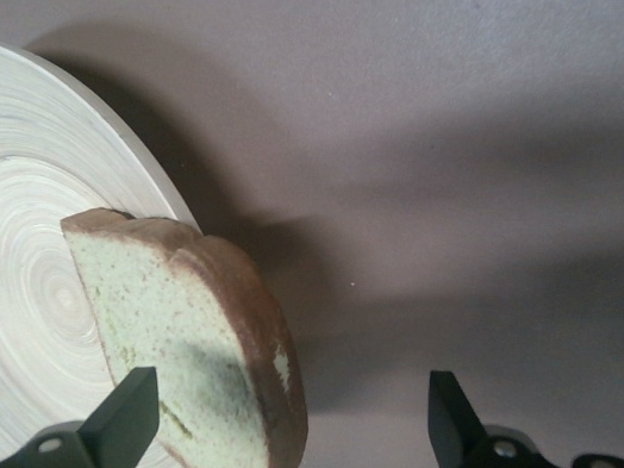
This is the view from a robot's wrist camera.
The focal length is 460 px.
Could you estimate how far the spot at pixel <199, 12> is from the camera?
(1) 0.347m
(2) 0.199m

(2)

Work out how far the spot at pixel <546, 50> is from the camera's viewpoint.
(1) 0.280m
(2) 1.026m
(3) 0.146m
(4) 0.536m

(3)

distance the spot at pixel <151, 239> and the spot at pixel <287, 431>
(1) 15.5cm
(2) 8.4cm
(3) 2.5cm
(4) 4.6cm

(2)

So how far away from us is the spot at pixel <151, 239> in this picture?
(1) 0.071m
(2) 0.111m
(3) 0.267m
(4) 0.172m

(4)

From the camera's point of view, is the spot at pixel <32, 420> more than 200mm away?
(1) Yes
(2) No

(1)

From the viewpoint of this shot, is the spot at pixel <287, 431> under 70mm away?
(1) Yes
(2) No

(2)

